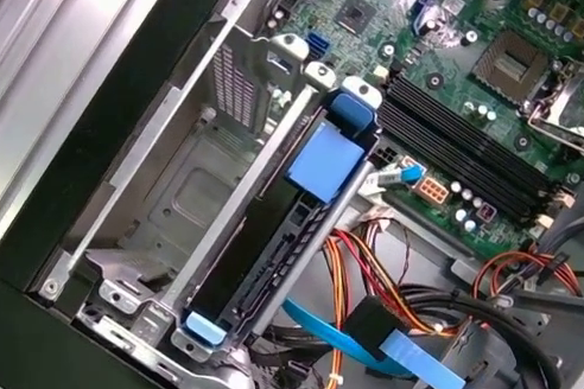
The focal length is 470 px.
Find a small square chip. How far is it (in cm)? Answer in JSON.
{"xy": [356, 13], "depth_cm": 32.2}
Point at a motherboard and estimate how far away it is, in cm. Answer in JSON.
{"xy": [473, 55], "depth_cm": 32.5}
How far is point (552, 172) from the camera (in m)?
0.33
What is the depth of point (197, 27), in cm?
17.2
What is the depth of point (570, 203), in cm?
30.8
